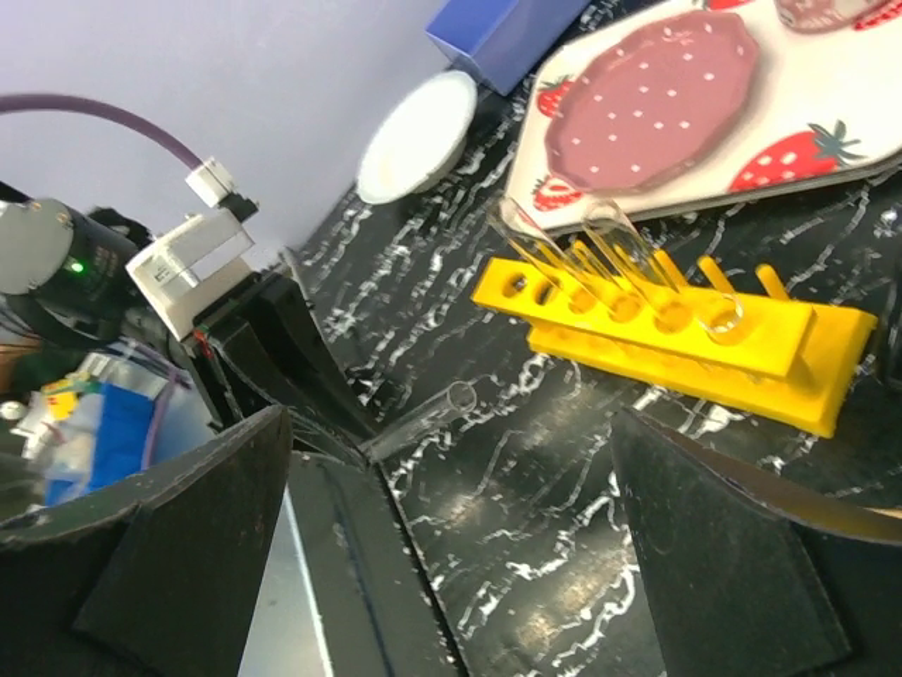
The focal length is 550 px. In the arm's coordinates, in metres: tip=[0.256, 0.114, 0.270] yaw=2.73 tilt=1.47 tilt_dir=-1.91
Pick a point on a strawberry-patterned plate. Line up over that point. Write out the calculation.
Strawberry-patterned plate: pixel (815, 123)
Spot straight below the gripper: (728, 568)
Gap right in the image ~ 0.141 m
Gap up in the image ~ 0.286 m
Image right, in the arm's axes = (cos(yaw), sin(yaw)) = (cos(2.73), sin(2.73)) = (-0.916, 0.400)
Image up, in the arm's axes = (-sin(yaw), cos(yaw)) = (-0.400, -0.916)
Move = gap right * image right + gap up * image up = 0.141 * (-0.916, 0.400) + 0.286 * (-0.400, -0.916) = (-0.244, -0.206) m
New position = tip + move = (0.256, 0.114) + (-0.244, -0.206) = (0.012, -0.092) m
Distance to move = sqrt((-0.244)**2 + (-0.206)**2) = 0.319 m
Already lined up (within 0.02 m)? 0.319 >= 0.02, so no
